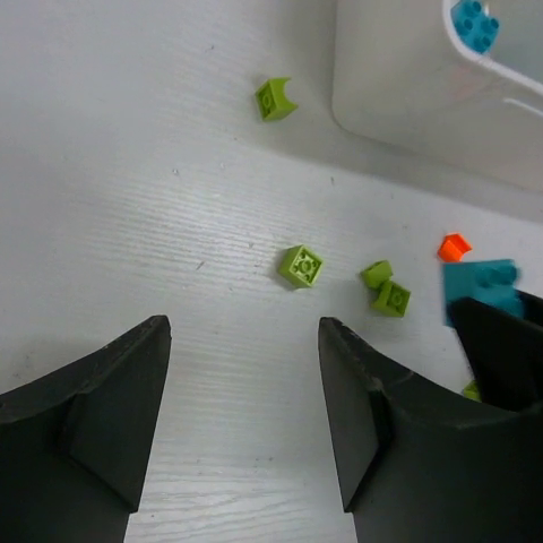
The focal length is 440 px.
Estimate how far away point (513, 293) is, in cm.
20.9
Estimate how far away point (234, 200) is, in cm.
22.0
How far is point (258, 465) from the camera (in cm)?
21.7
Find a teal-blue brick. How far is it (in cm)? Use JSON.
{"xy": [487, 282], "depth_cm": 20.2}
